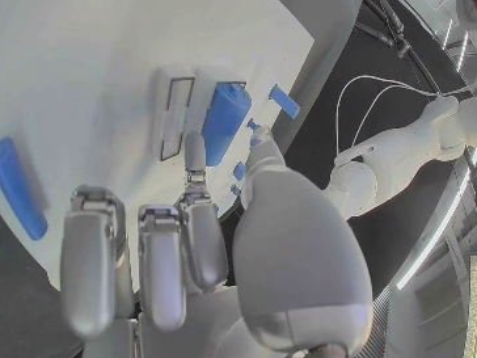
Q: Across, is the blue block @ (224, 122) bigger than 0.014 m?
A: yes
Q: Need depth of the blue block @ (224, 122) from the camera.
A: 13.5 cm
